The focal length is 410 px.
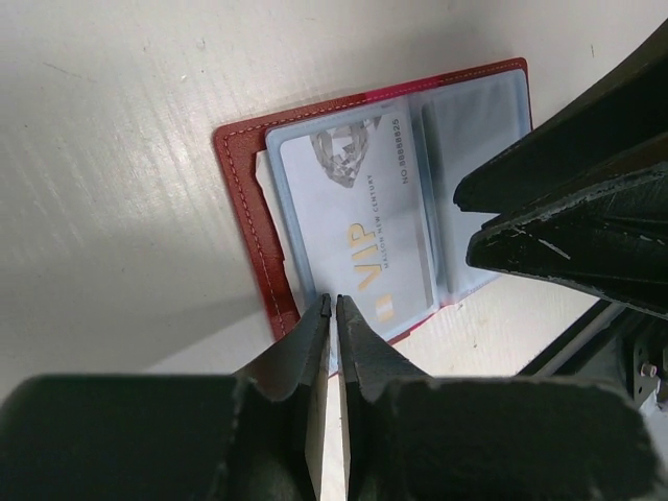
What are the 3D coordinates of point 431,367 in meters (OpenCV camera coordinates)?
(0.048, 0.056, 0.205)

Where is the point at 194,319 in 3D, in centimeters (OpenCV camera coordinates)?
(-4.7, 2.1, 13.5)

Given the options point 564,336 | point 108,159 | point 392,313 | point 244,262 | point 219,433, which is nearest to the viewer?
point 219,433

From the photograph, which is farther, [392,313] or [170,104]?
[392,313]

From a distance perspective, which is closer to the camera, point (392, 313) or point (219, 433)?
point (219, 433)

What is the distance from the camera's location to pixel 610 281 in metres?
0.125

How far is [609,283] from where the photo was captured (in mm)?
125

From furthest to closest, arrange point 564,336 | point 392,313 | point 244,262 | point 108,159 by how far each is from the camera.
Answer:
point 564,336 > point 392,313 > point 244,262 > point 108,159

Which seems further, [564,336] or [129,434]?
[564,336]

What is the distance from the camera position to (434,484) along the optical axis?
2.8 centimetres

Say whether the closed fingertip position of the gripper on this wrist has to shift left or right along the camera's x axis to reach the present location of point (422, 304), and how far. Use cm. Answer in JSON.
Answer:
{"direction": "right", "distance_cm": 3.9}

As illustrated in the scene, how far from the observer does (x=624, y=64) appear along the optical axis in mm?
133

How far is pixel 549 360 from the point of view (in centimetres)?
27.5

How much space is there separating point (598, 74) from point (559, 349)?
0.177 meters

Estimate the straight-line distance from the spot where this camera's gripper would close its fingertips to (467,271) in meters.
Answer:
0.075

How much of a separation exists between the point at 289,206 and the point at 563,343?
237 mm

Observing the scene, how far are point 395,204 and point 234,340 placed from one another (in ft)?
0.262

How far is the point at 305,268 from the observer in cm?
14.8

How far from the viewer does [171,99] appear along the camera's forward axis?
12.0cm

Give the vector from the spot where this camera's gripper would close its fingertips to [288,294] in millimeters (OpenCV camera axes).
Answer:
(-16, -4, -1)

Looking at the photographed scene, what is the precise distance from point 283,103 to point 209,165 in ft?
0.110

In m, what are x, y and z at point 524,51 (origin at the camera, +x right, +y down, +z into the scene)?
(0.094, -0.102, 0.202)

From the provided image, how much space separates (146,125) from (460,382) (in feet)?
0.383

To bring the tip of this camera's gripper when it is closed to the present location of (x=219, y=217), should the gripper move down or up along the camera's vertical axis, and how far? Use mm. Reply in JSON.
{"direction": "up", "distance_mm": 30}

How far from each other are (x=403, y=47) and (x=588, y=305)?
22.9 centimetres

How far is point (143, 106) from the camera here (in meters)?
0.116

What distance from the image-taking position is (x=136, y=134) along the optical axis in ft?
0.381
